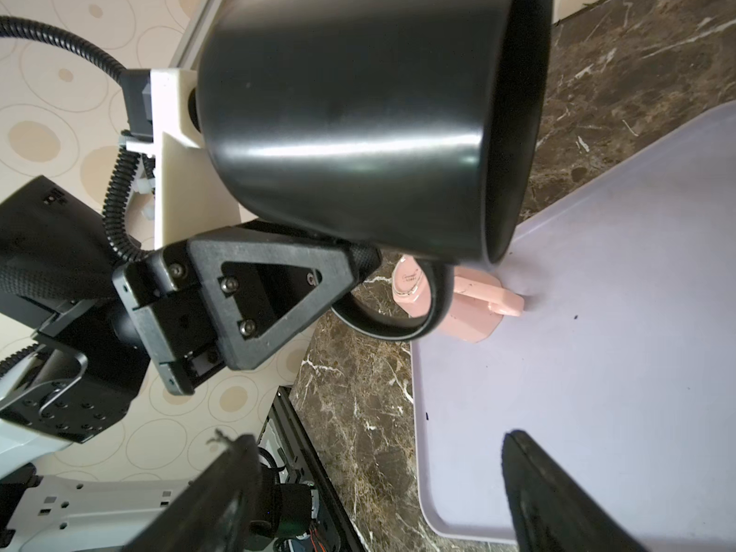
(1) If the screen darkens row by row starting at the top, which of the black mug at pixel (369,100) or the pink mug at pixel (483,302) goes dark first?
a) the black mug
b) the pink mug
Solution: a) the black mug
(2) To drag a cursor across this photo from the pink mug at pixel (483,302) to the black mug at pixel (369,100), which way would you move the mouse, left or right?
a) left
b) right
Solution: a) left
(3) Would shifting the gripper slightly leftward, as seen by the camera, bring it nearer to the pink mug at pixel (483,302)?
a) no
b) yes
Solution: a) no
